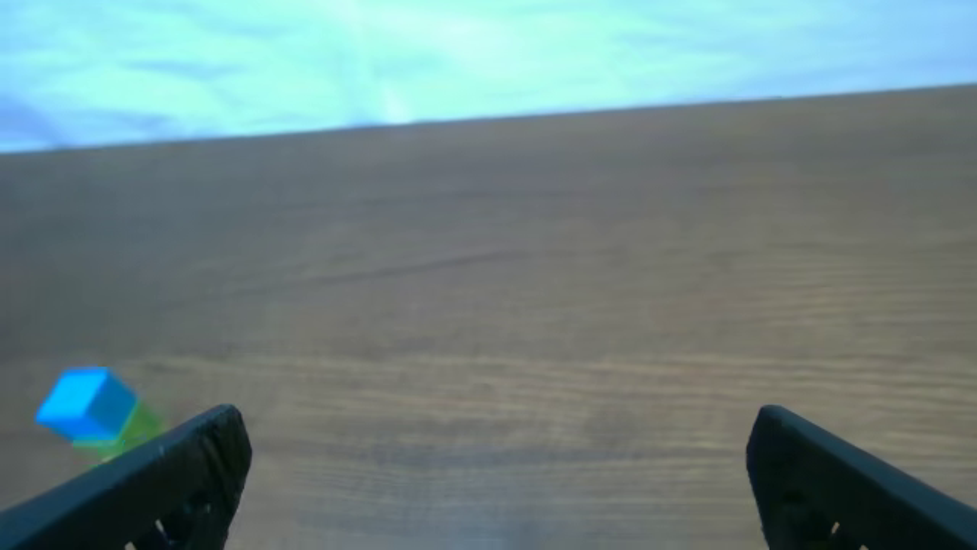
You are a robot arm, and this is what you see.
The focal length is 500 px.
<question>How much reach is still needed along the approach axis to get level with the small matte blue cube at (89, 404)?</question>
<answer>11.8 cm</answer>
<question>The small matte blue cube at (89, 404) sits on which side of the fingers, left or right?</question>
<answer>left</answer>
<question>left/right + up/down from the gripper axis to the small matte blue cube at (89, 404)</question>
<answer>left by 20.7 cm; down by 10.3 cm</answer>
